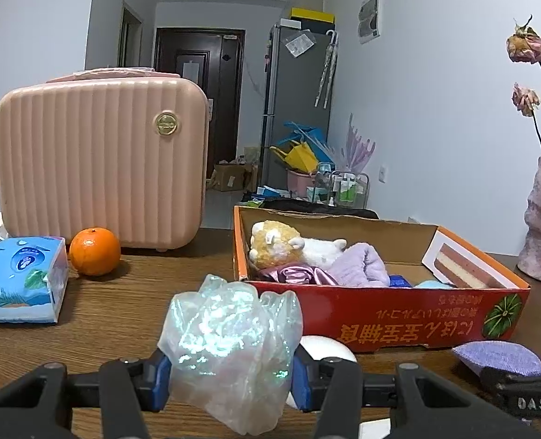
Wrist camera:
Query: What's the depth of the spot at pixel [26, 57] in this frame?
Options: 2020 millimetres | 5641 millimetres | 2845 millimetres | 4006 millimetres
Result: 2020 millimetres
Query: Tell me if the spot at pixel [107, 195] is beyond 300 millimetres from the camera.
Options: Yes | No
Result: Yes
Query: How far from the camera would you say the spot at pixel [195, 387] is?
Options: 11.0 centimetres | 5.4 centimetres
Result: 11.0 centimetres
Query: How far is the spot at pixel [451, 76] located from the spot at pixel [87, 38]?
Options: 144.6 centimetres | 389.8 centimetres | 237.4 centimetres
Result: 237.4 centimetres
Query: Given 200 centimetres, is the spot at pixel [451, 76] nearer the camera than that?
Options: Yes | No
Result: Yes
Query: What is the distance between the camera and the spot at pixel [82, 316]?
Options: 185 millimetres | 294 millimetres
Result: 294 millimetres
